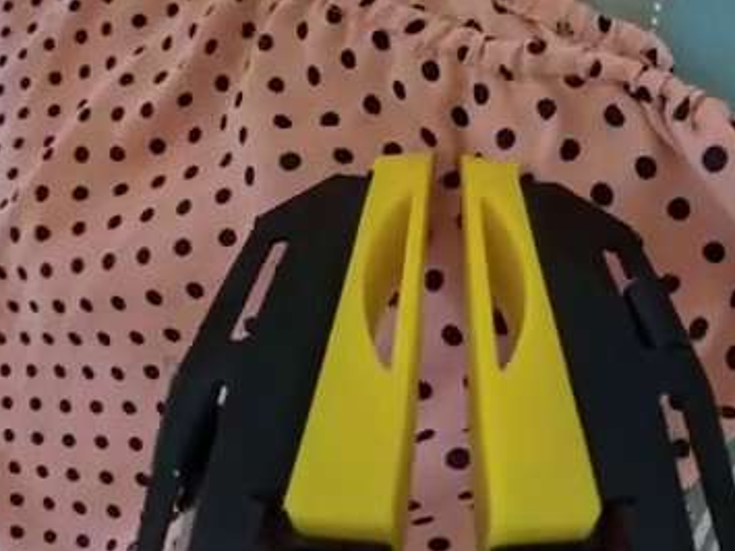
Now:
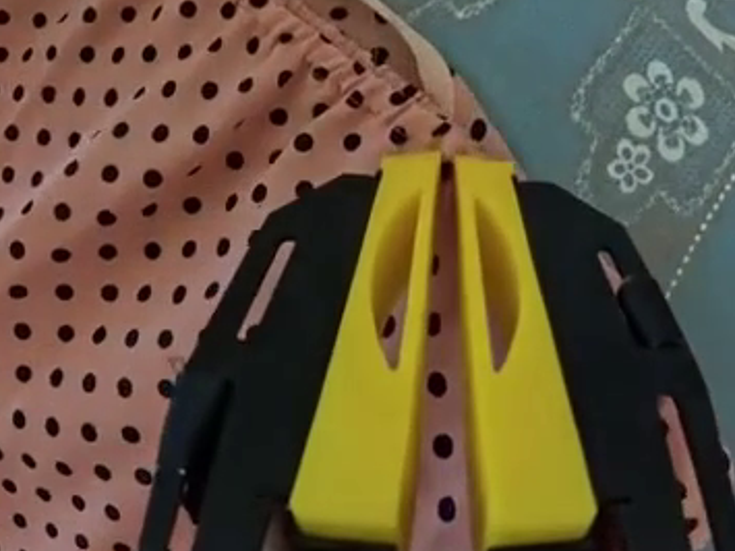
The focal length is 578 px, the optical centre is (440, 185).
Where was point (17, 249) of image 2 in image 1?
moved
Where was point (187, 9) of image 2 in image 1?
moved
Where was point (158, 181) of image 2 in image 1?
moved
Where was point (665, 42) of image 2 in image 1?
out of view
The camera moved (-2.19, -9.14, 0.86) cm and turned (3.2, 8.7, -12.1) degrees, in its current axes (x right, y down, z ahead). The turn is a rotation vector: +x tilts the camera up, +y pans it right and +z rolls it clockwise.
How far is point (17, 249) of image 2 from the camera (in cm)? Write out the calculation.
Same point in image 1: it moved, so can't triangulate
Depth: about 20.1 cm
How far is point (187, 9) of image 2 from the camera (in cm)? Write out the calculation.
Same point in image 1: it moved, so can't triangulate
Depth: about 22.5 cm
